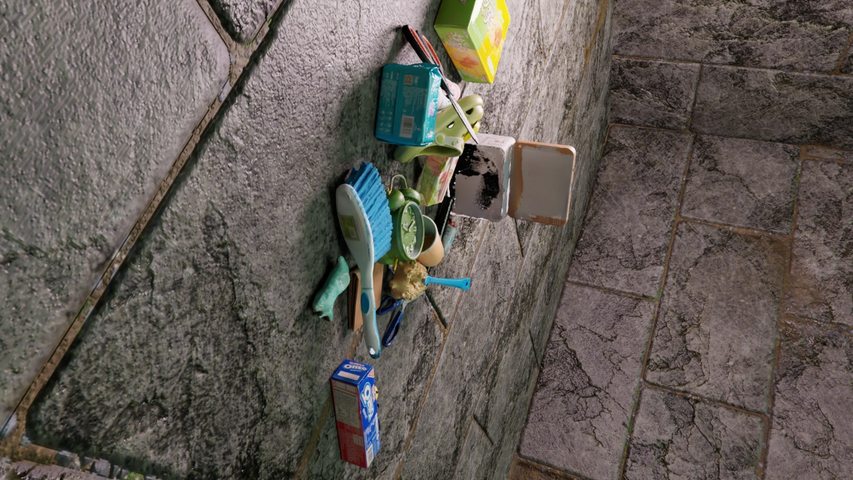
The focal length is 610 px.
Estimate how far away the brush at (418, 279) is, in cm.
120.6
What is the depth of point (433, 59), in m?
0.975
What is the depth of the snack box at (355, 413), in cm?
106.7
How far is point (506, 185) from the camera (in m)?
1.265
